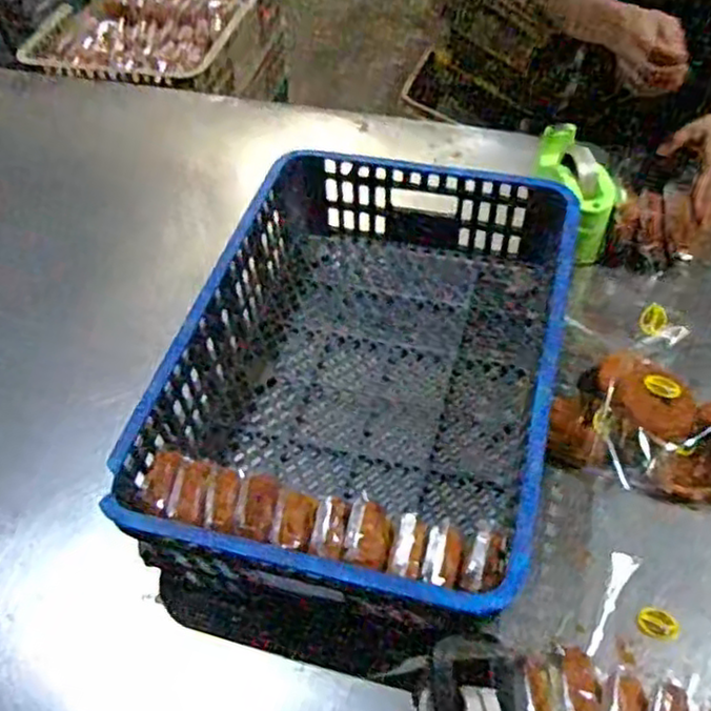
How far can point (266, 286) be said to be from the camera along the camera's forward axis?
3.374ft

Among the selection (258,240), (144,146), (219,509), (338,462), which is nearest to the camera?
(219,509)

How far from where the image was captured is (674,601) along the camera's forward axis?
0.762 m

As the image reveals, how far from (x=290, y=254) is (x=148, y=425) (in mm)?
417

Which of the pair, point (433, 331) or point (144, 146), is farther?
point (144, 146)

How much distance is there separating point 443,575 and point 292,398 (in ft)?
1.146

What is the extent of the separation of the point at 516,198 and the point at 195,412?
20.32 inches

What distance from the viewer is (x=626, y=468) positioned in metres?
0.805

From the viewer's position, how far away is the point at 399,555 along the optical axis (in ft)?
2.273

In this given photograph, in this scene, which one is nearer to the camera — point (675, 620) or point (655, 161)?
point (675, 620)

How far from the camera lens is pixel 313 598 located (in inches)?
28.82

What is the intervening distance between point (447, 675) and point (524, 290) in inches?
23.10

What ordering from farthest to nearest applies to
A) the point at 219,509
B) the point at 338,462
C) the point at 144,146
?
the point at 144,146
the point at 338,462
the point at 219,509

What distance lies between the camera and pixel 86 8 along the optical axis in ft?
5.872

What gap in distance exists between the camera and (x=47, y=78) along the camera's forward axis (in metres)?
1.425

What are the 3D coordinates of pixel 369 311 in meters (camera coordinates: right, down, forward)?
(0.020, -0.060, 1.037)

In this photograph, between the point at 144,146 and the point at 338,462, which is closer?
the point at 338,462

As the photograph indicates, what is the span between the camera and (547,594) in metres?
0.769

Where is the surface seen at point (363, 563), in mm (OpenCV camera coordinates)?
(7, 202, 688)

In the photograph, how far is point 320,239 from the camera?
112.2 centimetres

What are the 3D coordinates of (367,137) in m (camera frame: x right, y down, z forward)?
(0.021, -0.383, 1.321)

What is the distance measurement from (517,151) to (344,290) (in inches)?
18.03

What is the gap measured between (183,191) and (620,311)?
74.7 cm
